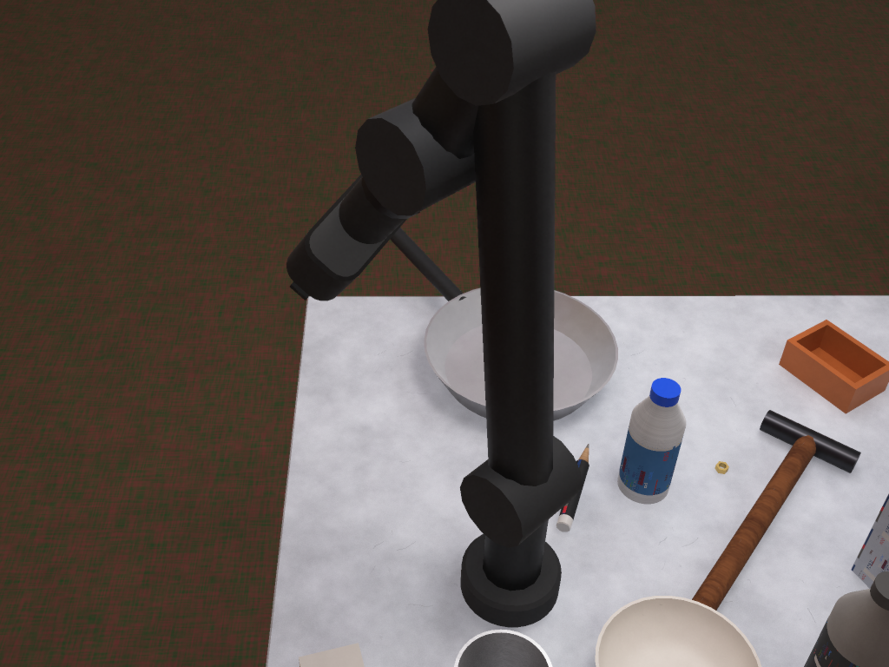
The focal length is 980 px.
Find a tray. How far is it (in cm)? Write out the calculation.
Pixel: (839, 359)
Edges: (796, 335), (876, 394)
Span in pixels = √((876 - 796)² + (394 - 335)²) = 99 px
Physical span ≈ 11.8 cm
Distance = focal length × physical span / span in pixels = 980 × 11.8 / 99 = 116.8 cm
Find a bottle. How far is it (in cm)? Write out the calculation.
Pixel: (653, 444)
Edges: (627, 434), (680, 447)
Span in pixels = √((680 - 627)² + (447 - 434)²) = 55 px
Physical span ≈ 5.6 cm
Distance = focal length × physical span / span in pixels = 980 × 5.6 / 55 = 99.8 cm
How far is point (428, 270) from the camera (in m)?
1.305
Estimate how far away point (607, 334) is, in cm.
123.3
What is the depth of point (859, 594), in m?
0.823
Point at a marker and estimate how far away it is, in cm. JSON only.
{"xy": [572, 506], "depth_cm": 105.4}
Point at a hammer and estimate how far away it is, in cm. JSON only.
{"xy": [772, 499], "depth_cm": 105.6}
